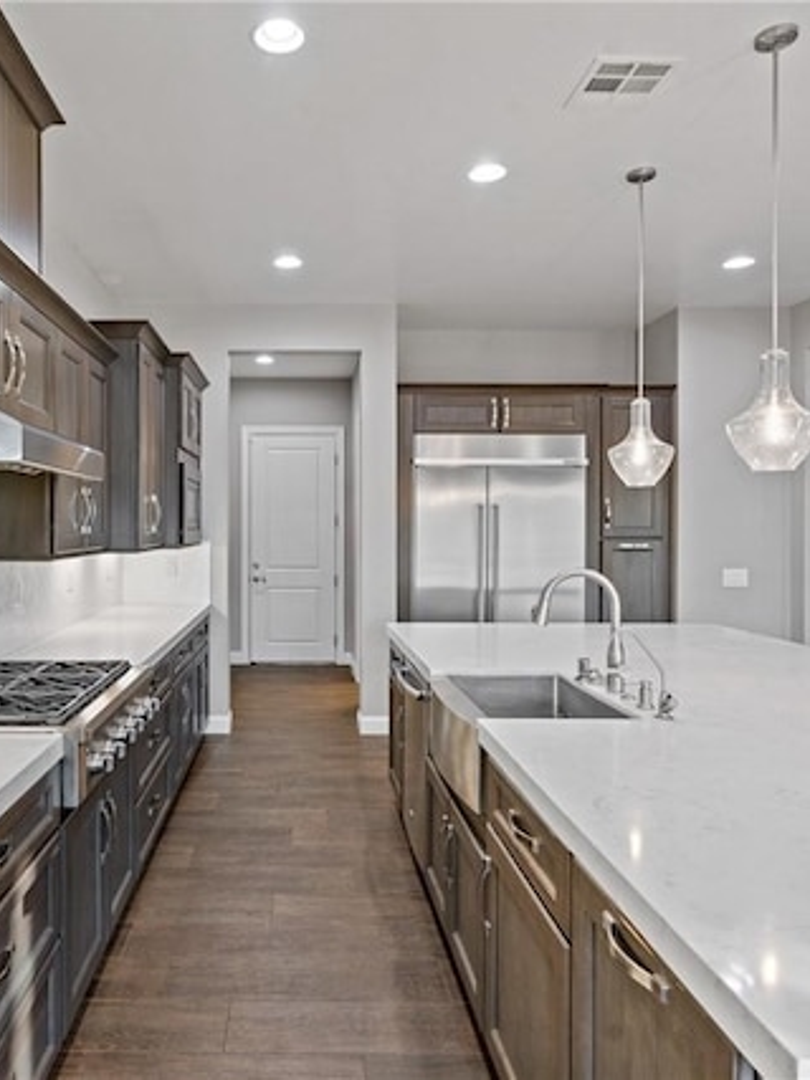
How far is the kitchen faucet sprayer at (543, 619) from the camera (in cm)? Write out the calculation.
Edges: (533, 606), (625, 664)
True size ≈ 33.1 cm
Size in pixels = √((625 − 533)² + (664 − 606)²) = 109 px
Focal length ≈ 830 px
Depth = focal length × true size / size in pixels = 830 × 33.1 / 109 = 252.0 cm
